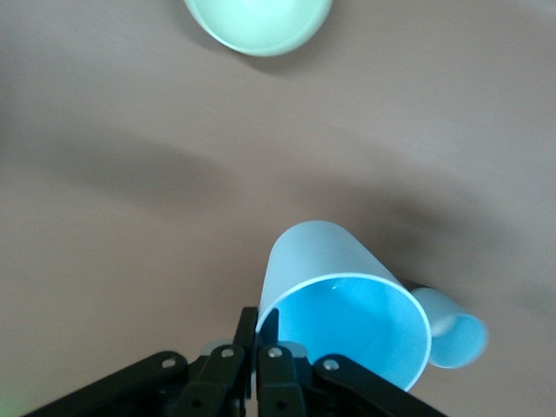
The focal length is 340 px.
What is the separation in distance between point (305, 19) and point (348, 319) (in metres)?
0.279

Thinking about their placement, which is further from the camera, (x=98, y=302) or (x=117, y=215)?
(x=98, y=302)

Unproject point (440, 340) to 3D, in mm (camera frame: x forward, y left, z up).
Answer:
(449, -214, -173)

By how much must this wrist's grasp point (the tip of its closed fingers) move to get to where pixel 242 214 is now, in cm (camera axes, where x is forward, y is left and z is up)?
(25.1, 3.6, 6.0)

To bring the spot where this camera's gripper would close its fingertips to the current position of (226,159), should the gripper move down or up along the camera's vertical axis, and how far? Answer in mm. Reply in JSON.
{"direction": "up", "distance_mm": 124}

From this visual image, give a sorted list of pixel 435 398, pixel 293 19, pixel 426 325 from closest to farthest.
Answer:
pixel 426 325 < pixel 293 19 < pixel 435 398

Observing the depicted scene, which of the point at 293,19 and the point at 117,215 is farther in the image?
the point at 117,215

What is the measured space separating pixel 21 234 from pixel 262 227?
11.44 inches

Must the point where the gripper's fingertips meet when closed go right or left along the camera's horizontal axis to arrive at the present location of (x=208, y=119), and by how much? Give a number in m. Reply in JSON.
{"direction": "left", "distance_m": 0.071}

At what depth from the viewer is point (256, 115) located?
382mm

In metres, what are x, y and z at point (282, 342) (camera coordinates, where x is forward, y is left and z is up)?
(0.140, -0.001, -0.055)

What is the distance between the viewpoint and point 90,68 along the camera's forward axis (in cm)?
35.5

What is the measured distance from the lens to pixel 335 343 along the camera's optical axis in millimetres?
189

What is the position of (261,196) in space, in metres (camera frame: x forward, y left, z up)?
(0.411, 0.023, 0.019)

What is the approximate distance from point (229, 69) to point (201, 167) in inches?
4.47

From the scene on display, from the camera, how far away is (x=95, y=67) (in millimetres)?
355

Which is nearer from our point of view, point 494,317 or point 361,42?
point 361,42

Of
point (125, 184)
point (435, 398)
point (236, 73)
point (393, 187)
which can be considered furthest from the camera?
point (435, 398)

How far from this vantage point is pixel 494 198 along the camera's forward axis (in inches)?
17.15

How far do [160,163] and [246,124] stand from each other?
0.360 feet

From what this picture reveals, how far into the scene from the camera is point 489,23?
0.373 m

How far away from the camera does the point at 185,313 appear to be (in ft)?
1.474

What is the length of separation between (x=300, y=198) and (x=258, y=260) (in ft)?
0.317

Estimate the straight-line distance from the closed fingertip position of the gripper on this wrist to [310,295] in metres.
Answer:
0.078

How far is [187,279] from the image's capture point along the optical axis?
1.427 feet

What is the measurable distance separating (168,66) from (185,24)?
0.046 meters

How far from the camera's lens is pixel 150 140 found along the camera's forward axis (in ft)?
1.251
